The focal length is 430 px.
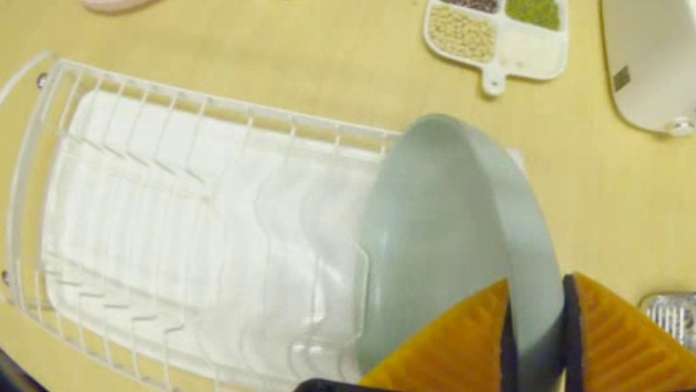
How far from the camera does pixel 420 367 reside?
10.5cm

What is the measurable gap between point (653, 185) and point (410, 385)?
40.8cm

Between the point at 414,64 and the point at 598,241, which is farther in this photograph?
the point at 414,64

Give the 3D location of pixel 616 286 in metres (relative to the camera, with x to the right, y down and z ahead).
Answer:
(0.239, 0.111, 0.345)

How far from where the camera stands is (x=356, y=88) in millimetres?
400

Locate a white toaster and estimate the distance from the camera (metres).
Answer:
(675, 48), 0.261 metres

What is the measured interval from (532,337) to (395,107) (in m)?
0.318

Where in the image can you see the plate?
[447,238]

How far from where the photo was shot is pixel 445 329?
12.1 cm

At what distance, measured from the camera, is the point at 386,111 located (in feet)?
1.287

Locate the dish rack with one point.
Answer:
(78, 209)

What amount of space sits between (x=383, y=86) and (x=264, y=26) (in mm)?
155

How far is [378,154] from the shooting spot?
37.7 cm

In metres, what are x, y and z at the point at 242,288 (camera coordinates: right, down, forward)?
(-0.097, 0.090, 0.354)

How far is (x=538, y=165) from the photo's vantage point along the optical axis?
14.96 inches

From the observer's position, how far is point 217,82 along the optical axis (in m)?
0.399

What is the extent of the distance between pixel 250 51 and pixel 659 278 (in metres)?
0.486

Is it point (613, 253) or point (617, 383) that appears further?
point (613, 253)

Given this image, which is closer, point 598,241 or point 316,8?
point 598,241

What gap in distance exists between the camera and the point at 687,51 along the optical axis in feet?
0.821
